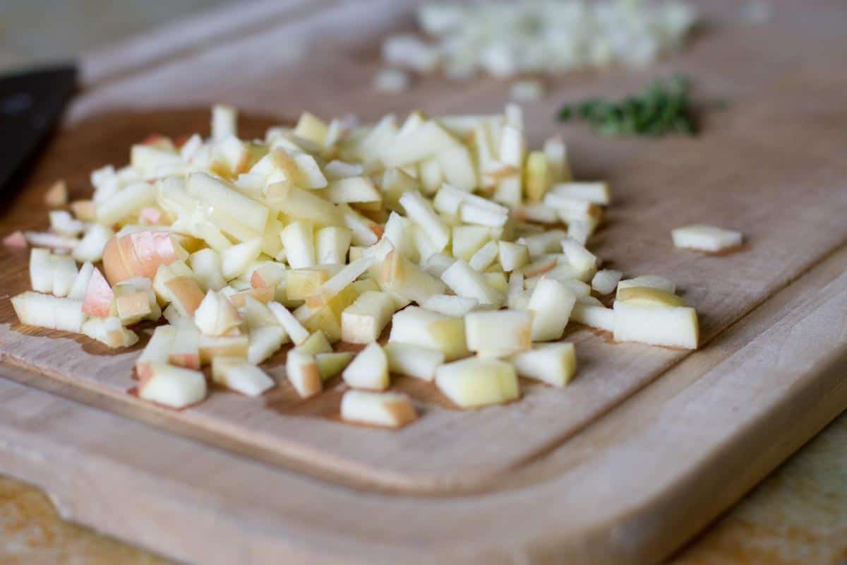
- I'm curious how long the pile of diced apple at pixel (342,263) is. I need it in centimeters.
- 15.0 cm
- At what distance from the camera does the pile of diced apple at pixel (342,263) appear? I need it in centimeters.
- 36.6 cm
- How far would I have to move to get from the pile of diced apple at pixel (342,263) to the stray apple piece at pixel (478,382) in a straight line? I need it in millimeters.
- 57 mm
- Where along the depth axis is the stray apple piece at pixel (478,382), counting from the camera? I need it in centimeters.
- 32.2 cm
